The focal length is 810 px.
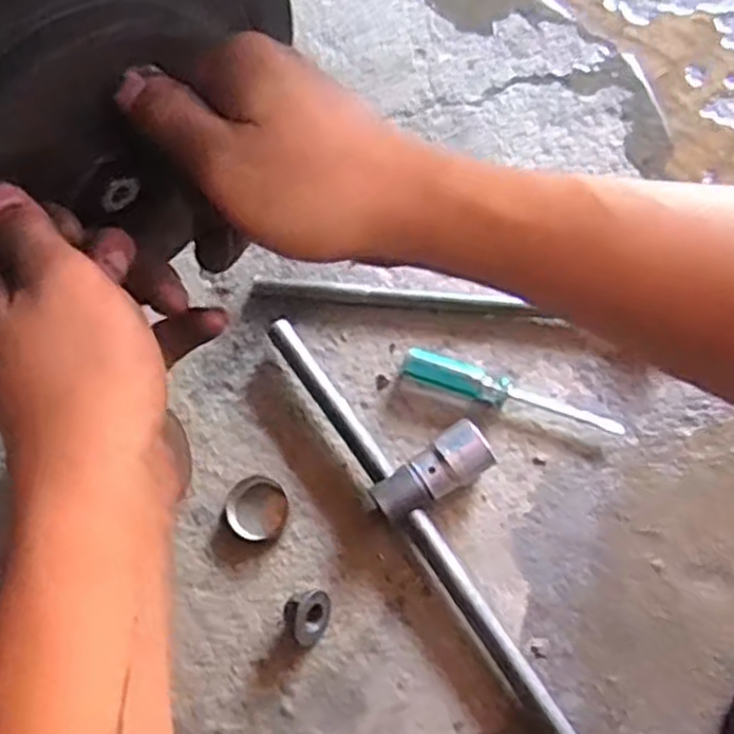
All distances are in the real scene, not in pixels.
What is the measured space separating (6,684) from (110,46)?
0.214 metres

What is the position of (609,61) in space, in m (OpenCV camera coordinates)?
(0.229, -0.287, 0.763)

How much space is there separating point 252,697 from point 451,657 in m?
0.152

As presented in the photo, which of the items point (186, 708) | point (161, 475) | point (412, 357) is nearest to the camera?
point (161, 475)

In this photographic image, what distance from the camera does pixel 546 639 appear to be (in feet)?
2.031

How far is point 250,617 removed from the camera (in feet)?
2.059

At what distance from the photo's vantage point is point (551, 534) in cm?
64.6

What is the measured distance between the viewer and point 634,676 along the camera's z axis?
0.610m

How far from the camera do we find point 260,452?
67.0 centimetres

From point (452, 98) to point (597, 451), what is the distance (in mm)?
350

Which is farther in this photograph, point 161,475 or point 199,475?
point 199,475

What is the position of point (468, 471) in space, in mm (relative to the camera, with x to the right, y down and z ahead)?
(78, 80, 624)

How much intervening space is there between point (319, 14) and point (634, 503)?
21.57 inches

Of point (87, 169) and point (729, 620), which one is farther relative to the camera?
point (729, 620)

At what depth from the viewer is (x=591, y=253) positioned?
279 millimetres

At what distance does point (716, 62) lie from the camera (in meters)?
0.764

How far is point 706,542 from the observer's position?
64.0 cm

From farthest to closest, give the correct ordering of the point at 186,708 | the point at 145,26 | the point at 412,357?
the point at 412,357
the point at 186,708
the point at 145,26

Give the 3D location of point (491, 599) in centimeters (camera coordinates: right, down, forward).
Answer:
(9.6, 17.9, 62.7)

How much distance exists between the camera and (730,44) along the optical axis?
774 millimetres

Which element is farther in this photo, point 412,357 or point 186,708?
point 412,357

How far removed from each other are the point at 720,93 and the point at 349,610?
57.7 cm

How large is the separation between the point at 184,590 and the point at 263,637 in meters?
0.072
